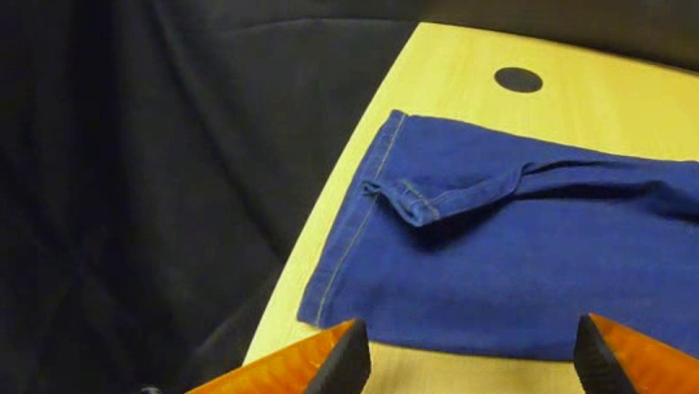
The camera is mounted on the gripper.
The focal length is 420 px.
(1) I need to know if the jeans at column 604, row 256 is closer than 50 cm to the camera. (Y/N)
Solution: Y
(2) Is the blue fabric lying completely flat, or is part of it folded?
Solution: Part of the blue fabric is folded over and bunched up.
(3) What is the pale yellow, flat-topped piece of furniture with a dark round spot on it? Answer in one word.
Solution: Table
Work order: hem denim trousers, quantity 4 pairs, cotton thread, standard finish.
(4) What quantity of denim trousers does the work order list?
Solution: 4 pairs
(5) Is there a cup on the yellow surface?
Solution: No, there isn't.
